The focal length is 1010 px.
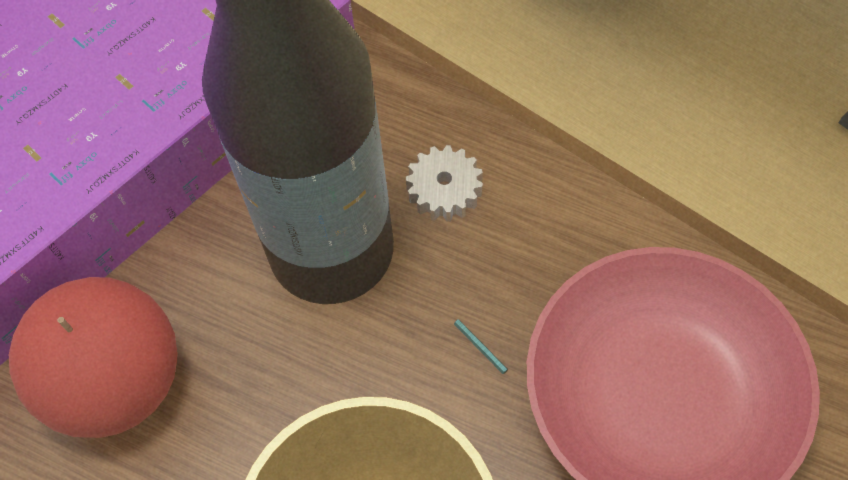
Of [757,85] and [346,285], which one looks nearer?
[346,285]

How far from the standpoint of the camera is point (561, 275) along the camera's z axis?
47.1 centimetres

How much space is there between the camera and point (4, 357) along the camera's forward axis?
1.502 feet

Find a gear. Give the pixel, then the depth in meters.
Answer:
(450,193), 0.481 meters

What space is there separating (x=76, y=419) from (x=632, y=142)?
0.28 metres

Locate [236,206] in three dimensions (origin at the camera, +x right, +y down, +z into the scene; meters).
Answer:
(-0.091, -0.016, 0.493)

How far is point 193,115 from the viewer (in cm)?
45.7

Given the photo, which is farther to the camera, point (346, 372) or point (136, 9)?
point (136, 9)

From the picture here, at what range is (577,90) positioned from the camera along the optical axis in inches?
19.70

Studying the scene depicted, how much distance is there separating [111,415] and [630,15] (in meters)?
0.32

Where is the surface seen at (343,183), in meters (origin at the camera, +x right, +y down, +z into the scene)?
(-0.030, -0.021, 0.379)

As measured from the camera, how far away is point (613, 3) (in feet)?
1.72

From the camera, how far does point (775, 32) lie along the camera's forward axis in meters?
0.51

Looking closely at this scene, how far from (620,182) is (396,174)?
10.9 cm

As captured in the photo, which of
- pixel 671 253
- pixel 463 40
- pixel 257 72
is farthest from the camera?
pixel 463 40

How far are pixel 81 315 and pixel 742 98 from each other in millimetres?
322

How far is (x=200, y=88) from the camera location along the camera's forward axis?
18.24 inches

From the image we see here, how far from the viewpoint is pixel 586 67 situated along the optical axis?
0.51 meters
